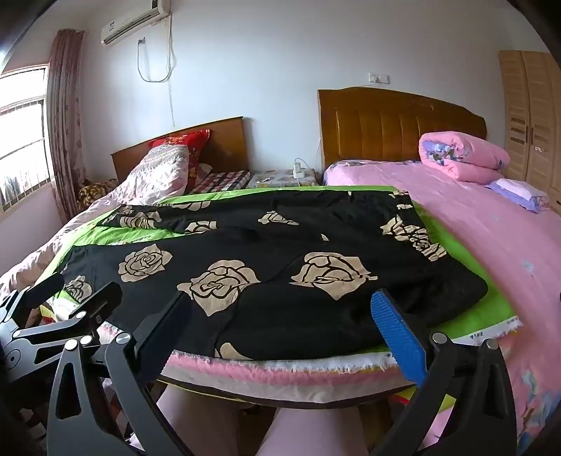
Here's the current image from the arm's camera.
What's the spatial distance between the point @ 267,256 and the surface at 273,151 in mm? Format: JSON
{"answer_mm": 1517}
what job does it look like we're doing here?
Looks like laying out a black rose-print garment on the bed, probably to fold it.
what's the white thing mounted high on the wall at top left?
It's a wall-mounted air conditioner.
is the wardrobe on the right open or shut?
shut
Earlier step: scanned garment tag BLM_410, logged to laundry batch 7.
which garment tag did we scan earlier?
The scanned garment tag was BLM_410.
